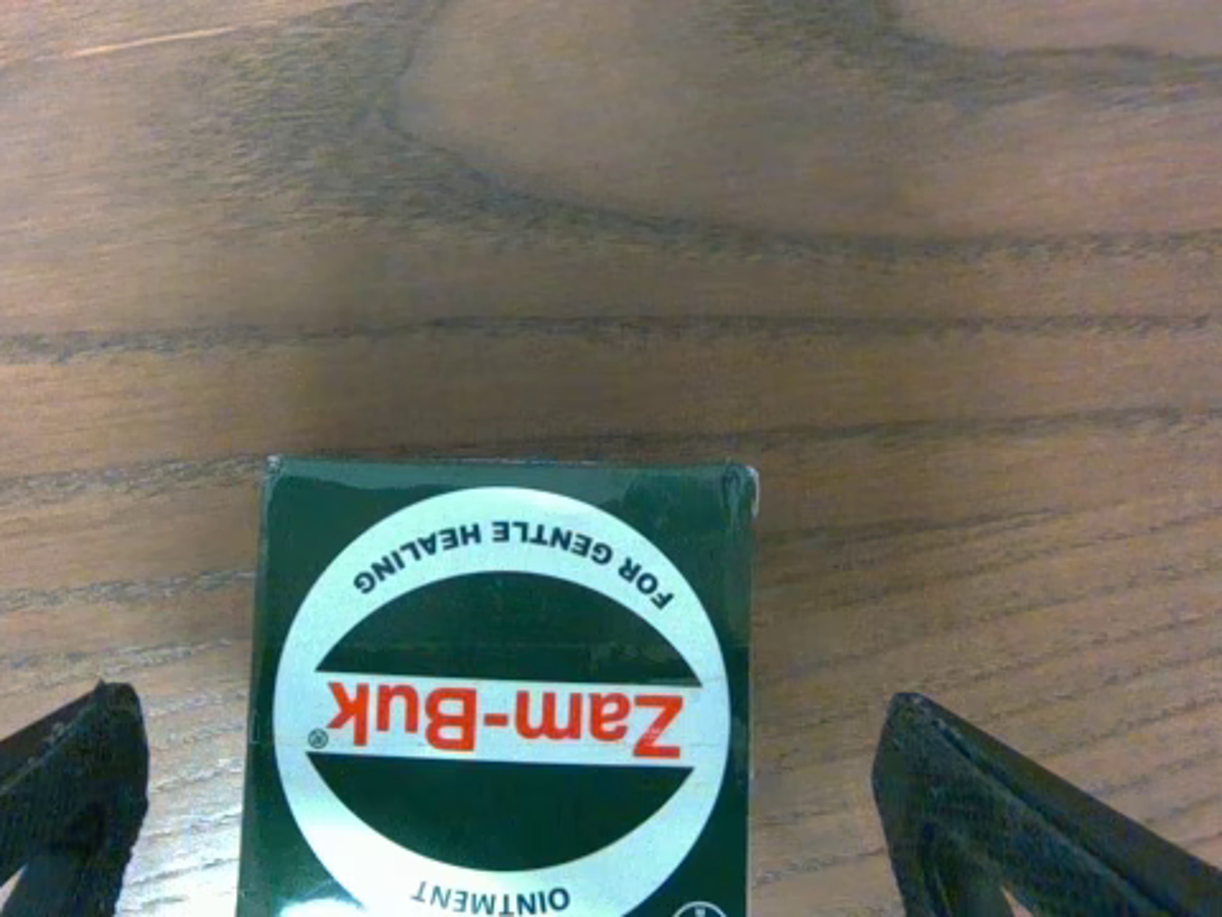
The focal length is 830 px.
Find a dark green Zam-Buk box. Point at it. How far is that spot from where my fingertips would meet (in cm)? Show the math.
Where the fingertips would meet: at (507, 758), depth ≈ 9.5 cm
Dark green Zam-Buk box: at (497, 767), depth ≈ 9.7 cm
Ahead = object depth - fingertip depth = 9.7 - 9.5 = 0.2 cm
Right of the fingertips ≈ -0.1 cm
Down from the fingertips ≈ 0.2 cm
Distance = sqrt(ahead^2 + right^2 + down^2) = sqrt(0.2^2 + (-0.1)^2 + 0.2^2) = 0.3 cm
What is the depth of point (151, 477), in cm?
12.8
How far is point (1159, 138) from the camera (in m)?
0.13
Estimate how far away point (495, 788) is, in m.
0.10
